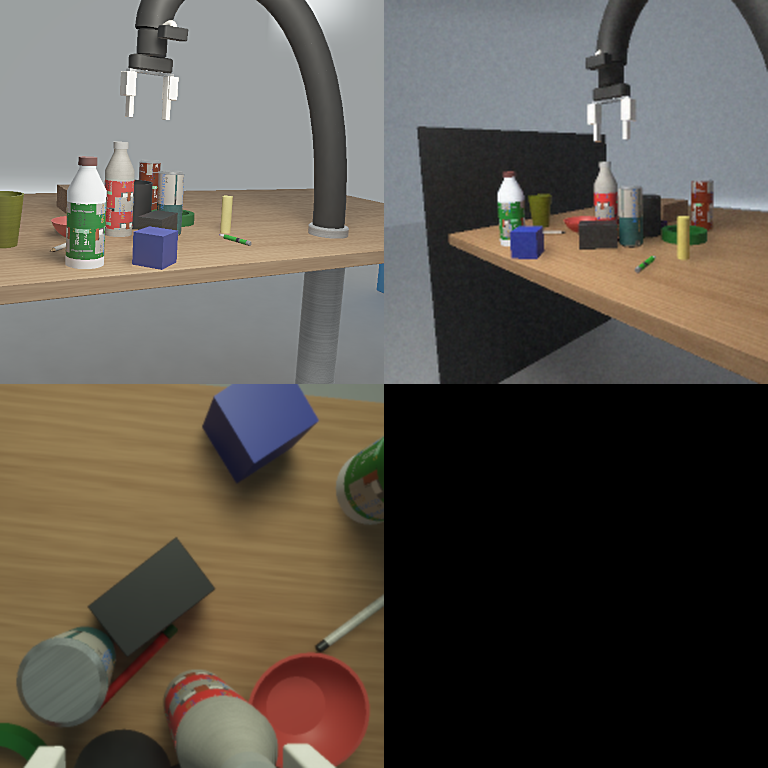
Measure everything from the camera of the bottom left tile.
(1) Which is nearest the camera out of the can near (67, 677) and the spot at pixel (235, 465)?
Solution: The nearer one is the can near (67, 677).
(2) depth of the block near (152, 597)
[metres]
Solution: About 0.330 metres.
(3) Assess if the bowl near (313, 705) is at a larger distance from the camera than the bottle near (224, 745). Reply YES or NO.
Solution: YES
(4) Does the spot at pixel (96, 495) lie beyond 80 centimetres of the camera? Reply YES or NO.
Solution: NO
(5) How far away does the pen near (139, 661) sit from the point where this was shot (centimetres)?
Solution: 37.1 centimetres from the camera.
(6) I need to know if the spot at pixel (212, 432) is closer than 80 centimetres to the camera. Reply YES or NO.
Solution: YES
